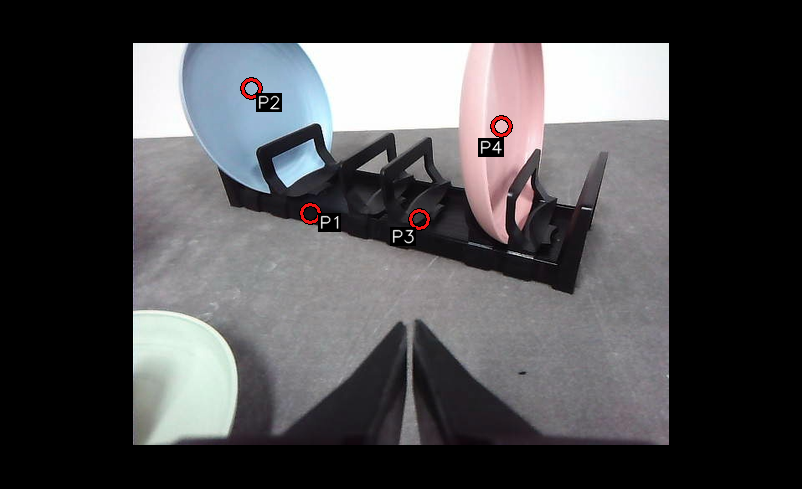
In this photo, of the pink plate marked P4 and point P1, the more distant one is point P1.
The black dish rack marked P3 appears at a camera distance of 38.8 cm.
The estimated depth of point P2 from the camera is 44.6 cm.
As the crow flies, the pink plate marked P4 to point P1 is 22.1 cm.
